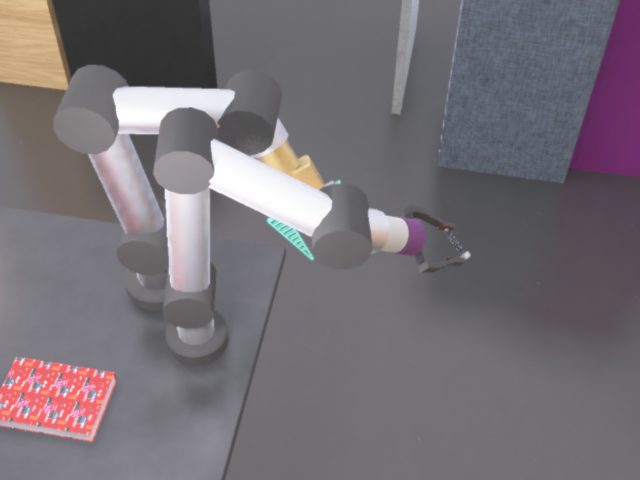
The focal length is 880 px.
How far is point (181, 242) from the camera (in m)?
1.462
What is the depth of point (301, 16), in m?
3.882
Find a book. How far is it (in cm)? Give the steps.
Position in the image: (55, 398)
Edges: (50, 434), (61, 364)
Size in the image = √((61 − 50)² + (434 − 364)²) = 71 px
Real size ≈ 13.7 cm
Depth = focal length × real size ÷ size in the image = 880 × 13.7 ÷ 71 = 169.8 cm
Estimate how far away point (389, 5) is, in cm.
394.6
